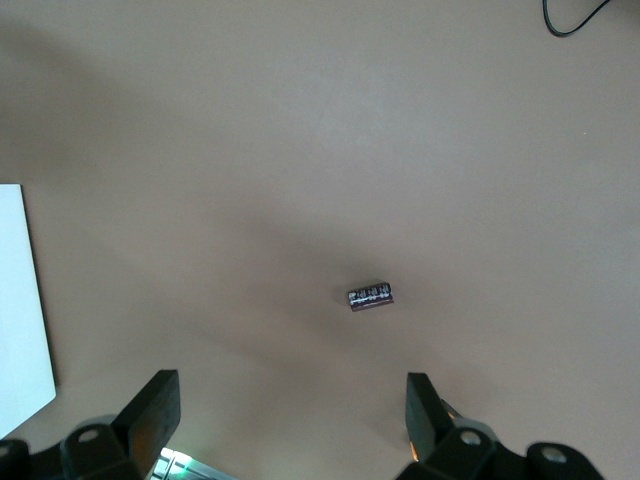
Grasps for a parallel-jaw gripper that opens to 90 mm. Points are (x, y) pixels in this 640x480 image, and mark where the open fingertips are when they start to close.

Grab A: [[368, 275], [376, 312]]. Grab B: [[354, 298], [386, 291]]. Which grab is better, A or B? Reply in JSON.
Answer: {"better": "A", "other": "too_narrow"}

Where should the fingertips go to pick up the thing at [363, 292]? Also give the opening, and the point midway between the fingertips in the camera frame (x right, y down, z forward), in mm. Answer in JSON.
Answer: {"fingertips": [[365, 279], [374, 309]], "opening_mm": 48, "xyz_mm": [70, 78, 569]}

